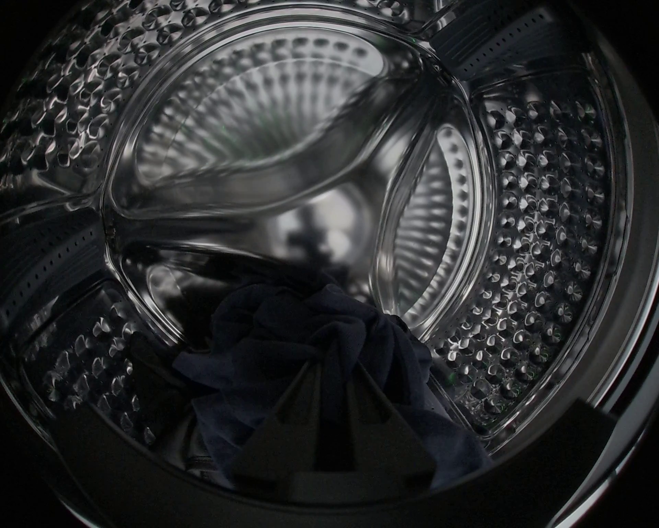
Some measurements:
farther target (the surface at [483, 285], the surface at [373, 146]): the surface at [483, 285]
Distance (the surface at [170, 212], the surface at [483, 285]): 40.0 centimeters
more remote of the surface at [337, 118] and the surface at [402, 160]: the surface at [402, 160]
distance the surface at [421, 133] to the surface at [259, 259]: 19.4 centimeters
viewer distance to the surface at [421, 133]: 13.9 centimeters
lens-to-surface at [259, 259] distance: 14.4 centimeters
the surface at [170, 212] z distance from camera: 12.2 centimeters
